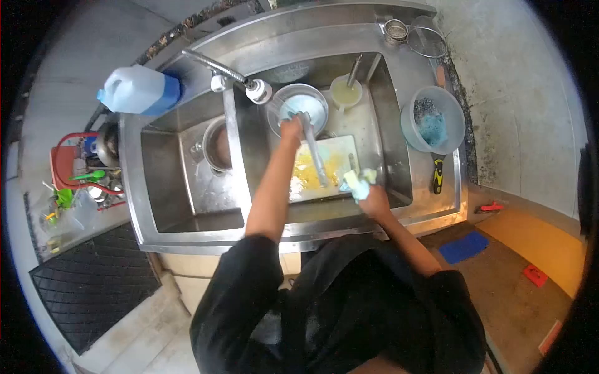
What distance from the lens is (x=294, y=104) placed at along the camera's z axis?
29.81 inches

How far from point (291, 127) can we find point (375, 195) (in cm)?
26.4

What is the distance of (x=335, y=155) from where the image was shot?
81.7cm

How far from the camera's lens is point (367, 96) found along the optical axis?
739mm

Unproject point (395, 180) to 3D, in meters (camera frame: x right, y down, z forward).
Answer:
(0.424, -0.052, 0.776)

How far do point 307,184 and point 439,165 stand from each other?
0.551m

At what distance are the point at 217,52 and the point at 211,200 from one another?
2.403 ft

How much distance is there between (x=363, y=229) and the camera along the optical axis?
0.480 meters

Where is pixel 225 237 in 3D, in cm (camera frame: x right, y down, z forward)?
(-27.1, 16.6, 64.9)

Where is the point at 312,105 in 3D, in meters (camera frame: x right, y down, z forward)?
(0.054, -0.362, 0.745)

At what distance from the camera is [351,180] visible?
18.38 inches

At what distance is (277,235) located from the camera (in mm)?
357

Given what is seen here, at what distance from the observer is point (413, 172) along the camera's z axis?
19.72 inches

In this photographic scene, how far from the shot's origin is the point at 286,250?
57.3 cm

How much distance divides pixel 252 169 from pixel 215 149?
1.085 ft

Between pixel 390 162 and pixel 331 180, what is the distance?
0.278 meters

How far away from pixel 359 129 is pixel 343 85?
0.234 m

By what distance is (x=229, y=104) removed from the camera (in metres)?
0.548
